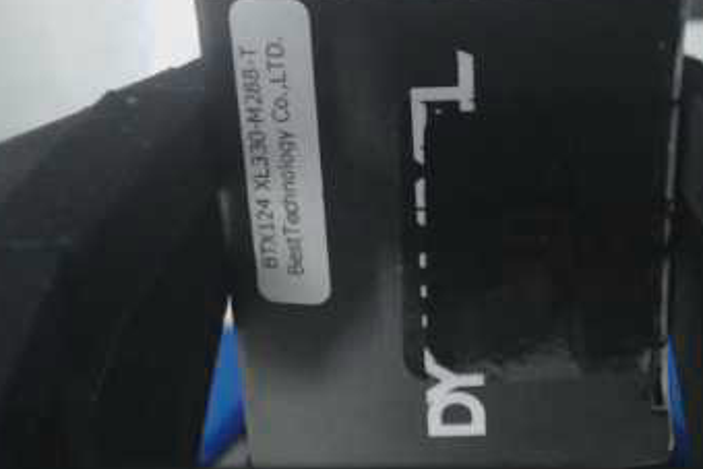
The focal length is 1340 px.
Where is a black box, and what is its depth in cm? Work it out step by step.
Pixel: (441, 27)
Edges: (220, 153), (670, 153)
Span in the image = 670 − 220 = 450 px
Real span ≈ 4.5 cm
Depth = focal length × real span / span in the image = 1340 × 4.5 / 450 = 13.4 cm
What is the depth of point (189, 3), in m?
0.31
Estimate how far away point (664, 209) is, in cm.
13.0
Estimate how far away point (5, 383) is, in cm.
8.3
